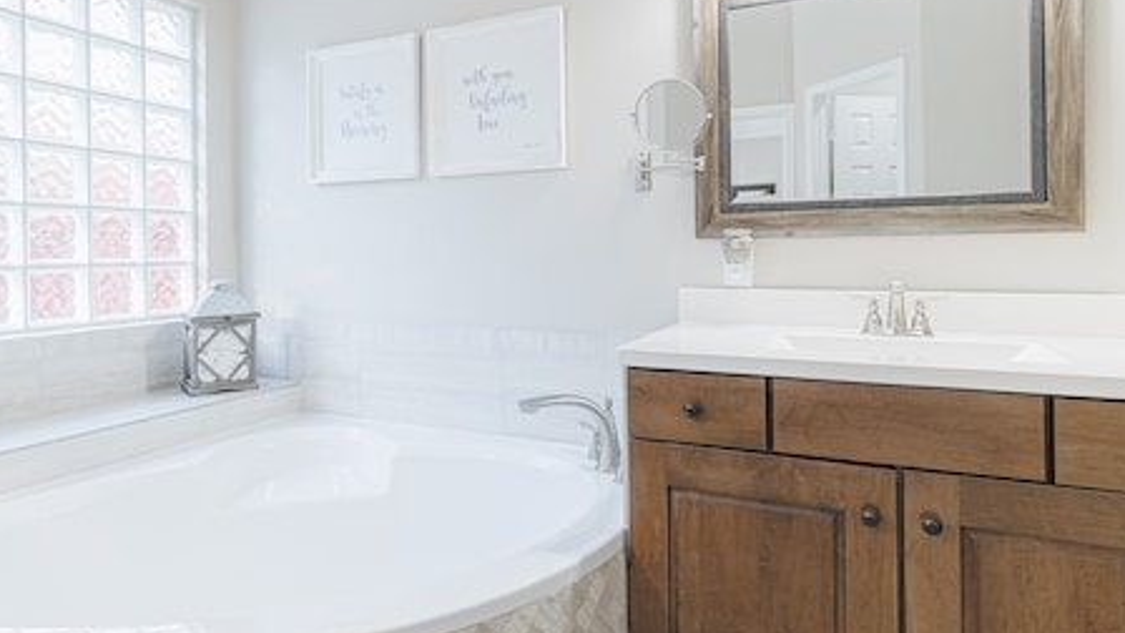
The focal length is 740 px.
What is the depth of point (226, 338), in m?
2.561
